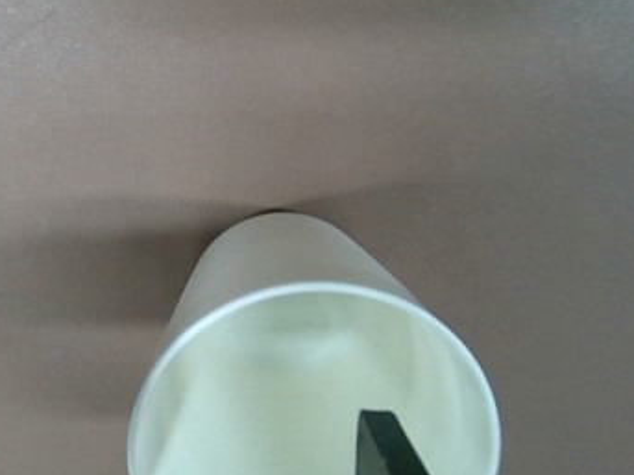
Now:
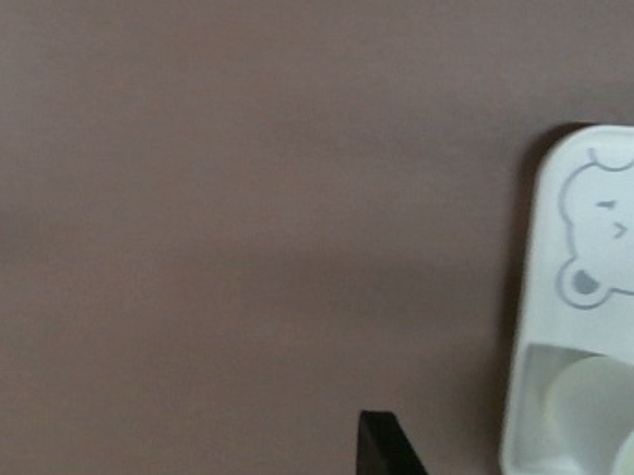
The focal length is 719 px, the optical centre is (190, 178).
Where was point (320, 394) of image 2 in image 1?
out of view
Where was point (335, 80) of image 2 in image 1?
out of view
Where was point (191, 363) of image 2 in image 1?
out of view
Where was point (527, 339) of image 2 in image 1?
out of view
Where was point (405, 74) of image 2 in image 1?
out of view
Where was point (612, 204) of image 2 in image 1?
out of view
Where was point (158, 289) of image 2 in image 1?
out of view
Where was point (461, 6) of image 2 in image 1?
out of view
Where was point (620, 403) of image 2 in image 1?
out of view
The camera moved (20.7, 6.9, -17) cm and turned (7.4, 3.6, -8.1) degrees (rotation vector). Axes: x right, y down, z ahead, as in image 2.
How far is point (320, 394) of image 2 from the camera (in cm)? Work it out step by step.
Same point in image 1: out of view, so can't triangulate
Estimated depth ≈ 40.7 cm
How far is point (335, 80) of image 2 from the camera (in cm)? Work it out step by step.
Same point in image 1: out of view, so can't triangulate
Estimated depth ≈ 38.6 cm
